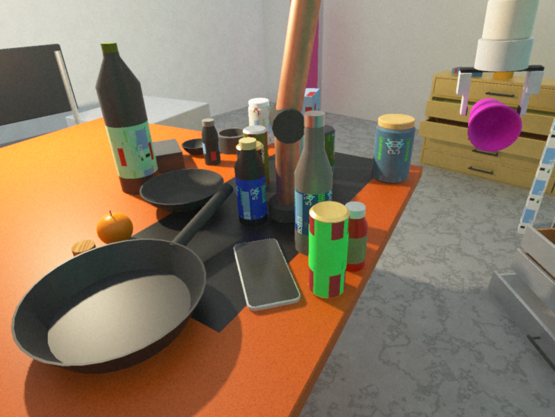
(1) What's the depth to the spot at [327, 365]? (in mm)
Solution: roughly 1165 millimeters
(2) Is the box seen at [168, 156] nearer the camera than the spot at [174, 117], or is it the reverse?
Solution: the box seen at [168, 156]
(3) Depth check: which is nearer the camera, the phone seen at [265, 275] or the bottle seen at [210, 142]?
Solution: the phone
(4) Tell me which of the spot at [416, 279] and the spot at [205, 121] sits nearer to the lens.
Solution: the spot at [205, 121]
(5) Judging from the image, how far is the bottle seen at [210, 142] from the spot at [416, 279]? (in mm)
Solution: roughly 1021 millimeters
